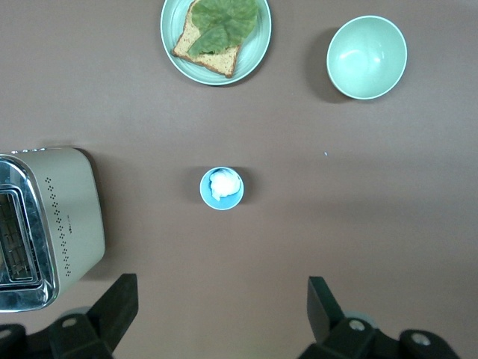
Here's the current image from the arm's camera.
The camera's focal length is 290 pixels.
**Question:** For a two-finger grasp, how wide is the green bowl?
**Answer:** I'd estimate 13.1 cm.

